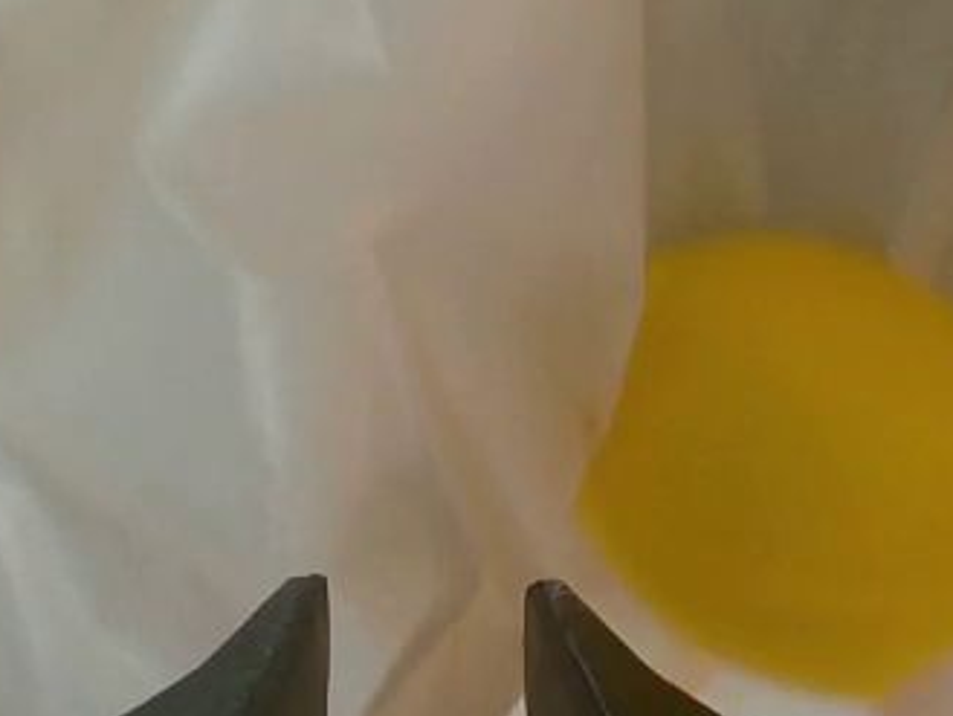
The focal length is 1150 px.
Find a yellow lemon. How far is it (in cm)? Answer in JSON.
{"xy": [821, 488], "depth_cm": 16.3}
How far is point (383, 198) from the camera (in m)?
0.171
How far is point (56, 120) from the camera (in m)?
0.181
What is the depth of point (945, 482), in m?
0.164
